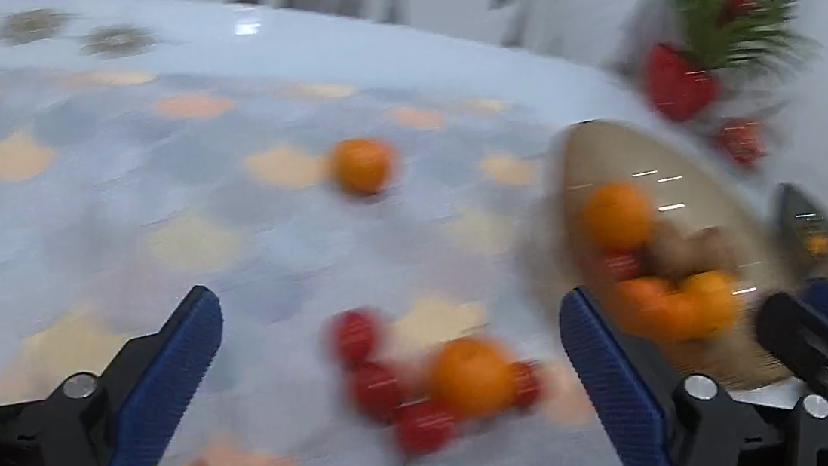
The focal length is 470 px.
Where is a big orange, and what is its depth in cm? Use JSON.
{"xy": [364, 164], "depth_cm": 30.8}
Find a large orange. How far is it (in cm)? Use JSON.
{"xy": [473, 372], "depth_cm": 20.0}
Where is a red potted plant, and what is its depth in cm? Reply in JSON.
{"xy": [733, 25], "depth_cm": 58.9}
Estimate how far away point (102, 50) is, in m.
0.38
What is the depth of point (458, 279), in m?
0.29
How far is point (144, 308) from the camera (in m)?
0.20
